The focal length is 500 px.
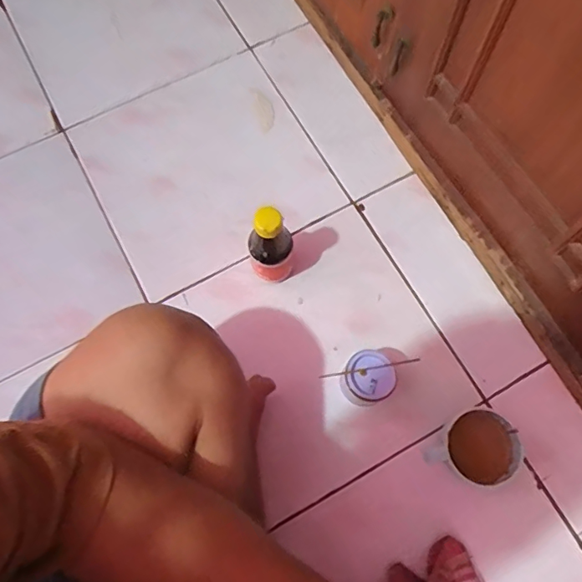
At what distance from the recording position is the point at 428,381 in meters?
0.597

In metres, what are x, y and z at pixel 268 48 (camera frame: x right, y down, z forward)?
(-0.035, -0.367, 0.755)

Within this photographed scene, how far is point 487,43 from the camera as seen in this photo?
18.48 inches

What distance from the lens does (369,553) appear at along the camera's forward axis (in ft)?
1.807

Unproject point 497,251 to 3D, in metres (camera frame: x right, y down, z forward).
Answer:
(0.253, -0.049, 0.612)

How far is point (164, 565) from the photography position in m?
0.332

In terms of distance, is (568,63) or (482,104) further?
(482,104)

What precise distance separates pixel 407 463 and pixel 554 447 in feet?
0.572

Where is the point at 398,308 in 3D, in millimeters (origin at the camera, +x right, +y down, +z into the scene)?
(134, 22, 625)

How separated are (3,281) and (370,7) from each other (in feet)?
1.960

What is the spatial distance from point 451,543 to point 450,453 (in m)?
0.095

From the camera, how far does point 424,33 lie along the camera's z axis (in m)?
0.545

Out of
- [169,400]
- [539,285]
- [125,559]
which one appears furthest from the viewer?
[539,285]

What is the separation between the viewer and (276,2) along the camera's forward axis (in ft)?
2.444

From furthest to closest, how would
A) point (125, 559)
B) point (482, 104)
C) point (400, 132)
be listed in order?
point (400, 132) → point (482, 104) → point (125, 559)

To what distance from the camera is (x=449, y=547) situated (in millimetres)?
520

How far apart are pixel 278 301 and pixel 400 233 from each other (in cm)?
18.4

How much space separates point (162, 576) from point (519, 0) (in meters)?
0.516

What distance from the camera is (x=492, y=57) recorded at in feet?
1.559

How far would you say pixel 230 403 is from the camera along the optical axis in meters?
0.414

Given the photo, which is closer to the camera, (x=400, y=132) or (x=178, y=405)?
(x=178, y=405)

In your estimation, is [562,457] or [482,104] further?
[562,457]

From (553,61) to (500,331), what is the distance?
32.7cm
